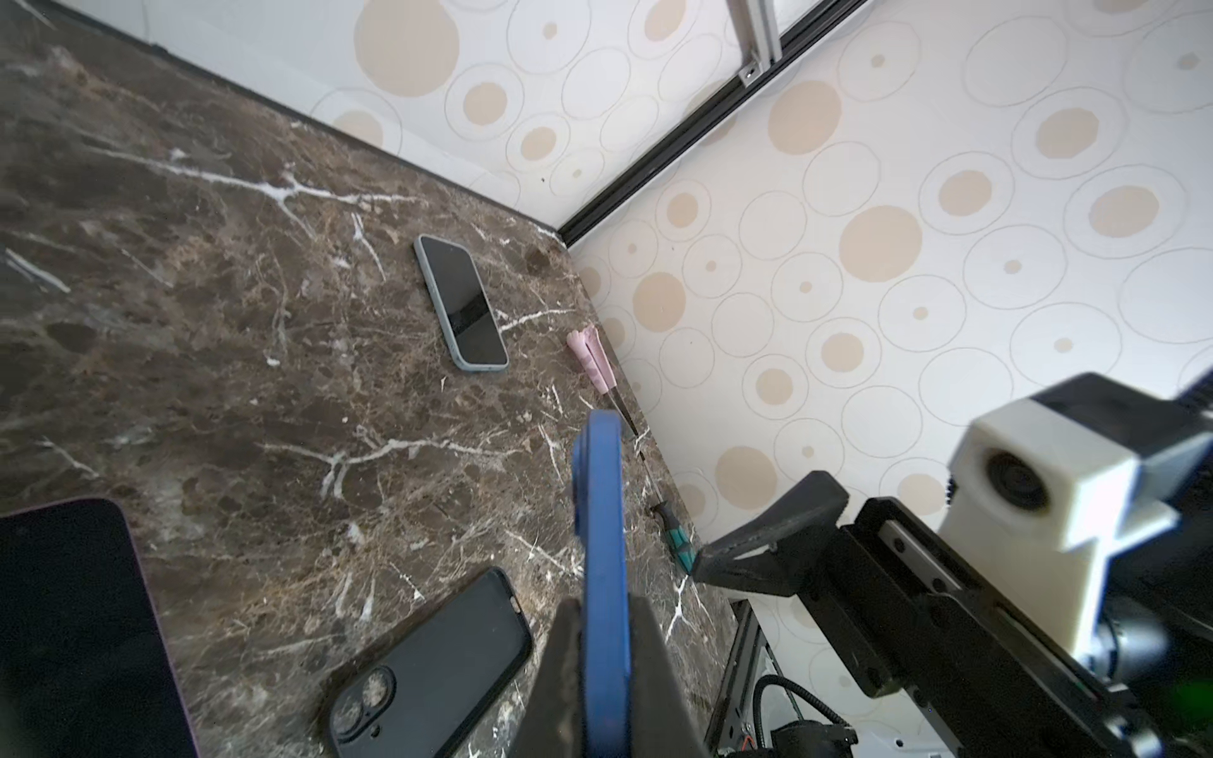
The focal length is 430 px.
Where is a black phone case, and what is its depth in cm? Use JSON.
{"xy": [376, 727], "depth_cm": 24.4}
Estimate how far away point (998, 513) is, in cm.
13.8
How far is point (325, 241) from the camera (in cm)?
36.2
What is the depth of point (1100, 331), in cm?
52.5
